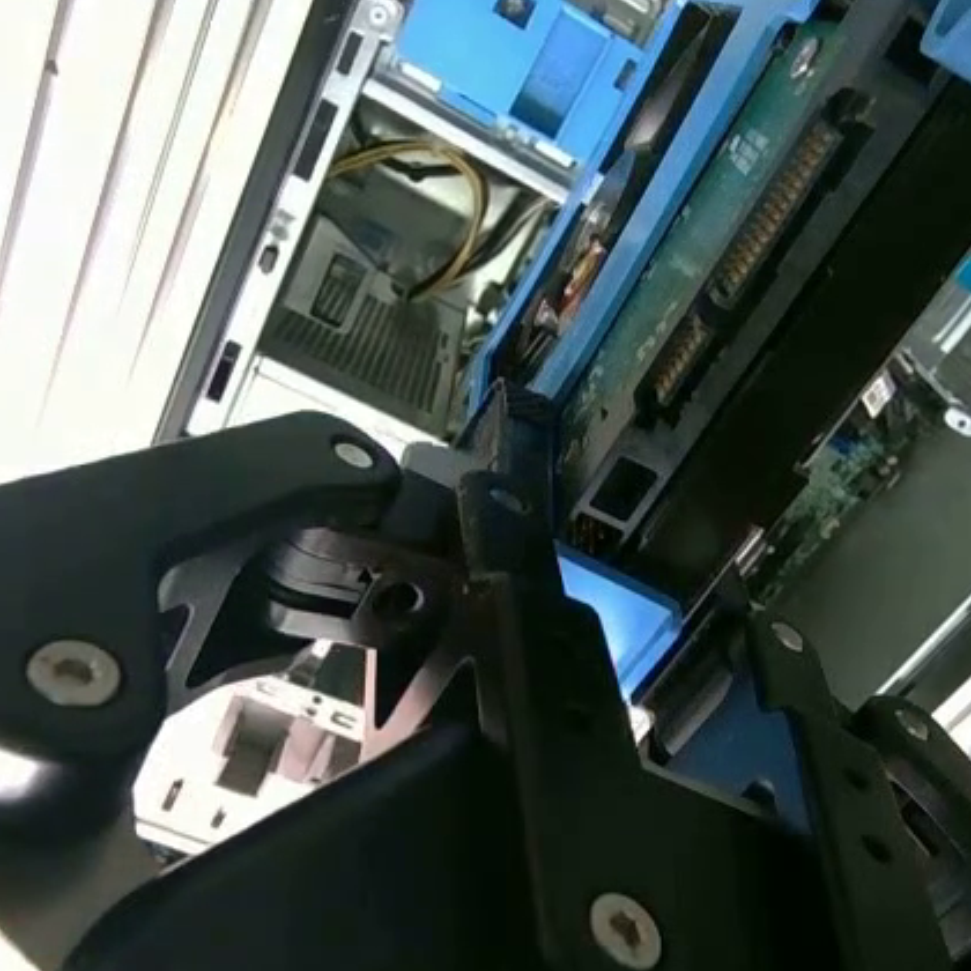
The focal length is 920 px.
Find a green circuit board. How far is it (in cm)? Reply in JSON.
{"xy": [660, 320], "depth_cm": 13.0}
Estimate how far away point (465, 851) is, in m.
0.073
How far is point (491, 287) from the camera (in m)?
0.481
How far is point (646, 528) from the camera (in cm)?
13.2
